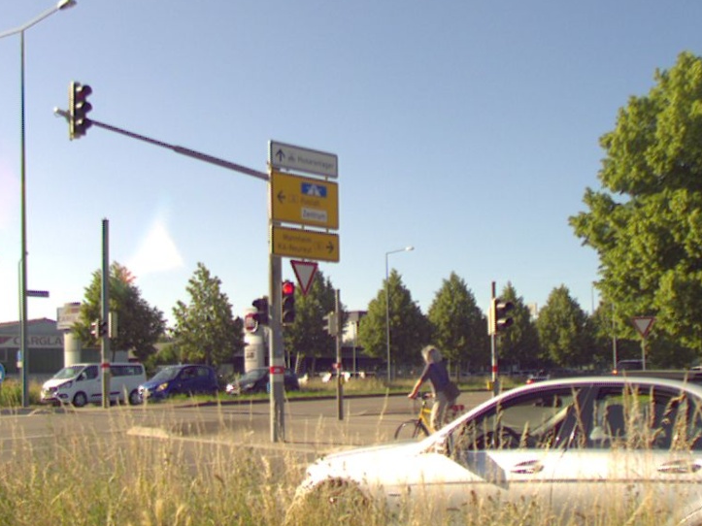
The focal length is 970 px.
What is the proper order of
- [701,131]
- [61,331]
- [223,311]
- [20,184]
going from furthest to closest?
[223,311]
[61,331]
[701,131]
[20,184]

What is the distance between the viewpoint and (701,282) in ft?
111

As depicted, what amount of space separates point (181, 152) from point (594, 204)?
24963mm

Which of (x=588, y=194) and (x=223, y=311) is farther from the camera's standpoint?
(x=223, y=311)

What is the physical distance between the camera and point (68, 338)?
6206cm

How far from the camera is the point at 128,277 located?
59.9m

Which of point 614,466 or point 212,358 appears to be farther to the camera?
point 212,358

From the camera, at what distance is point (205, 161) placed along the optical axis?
18356 millimetres

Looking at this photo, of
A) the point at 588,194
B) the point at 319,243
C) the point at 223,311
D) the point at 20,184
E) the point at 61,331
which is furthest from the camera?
the point at 223,311

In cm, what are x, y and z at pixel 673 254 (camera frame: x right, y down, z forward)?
(1122, -22, 3519)

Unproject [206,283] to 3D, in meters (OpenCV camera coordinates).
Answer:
(-10.27, 1.45, 67.56)

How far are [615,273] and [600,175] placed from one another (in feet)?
12.7

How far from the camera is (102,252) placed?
106ft

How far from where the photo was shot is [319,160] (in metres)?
20.5

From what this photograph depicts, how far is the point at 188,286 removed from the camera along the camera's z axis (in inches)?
2611

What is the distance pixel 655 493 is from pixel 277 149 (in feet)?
48.7

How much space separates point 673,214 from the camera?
117 feet

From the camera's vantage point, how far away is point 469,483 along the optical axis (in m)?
6.27

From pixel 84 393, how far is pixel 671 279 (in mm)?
24446

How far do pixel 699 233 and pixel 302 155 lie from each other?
1894cm

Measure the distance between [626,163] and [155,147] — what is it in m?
24.3

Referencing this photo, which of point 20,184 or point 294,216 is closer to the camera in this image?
point 294,216

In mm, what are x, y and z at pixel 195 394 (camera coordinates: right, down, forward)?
(-6205, 5084, 37790)
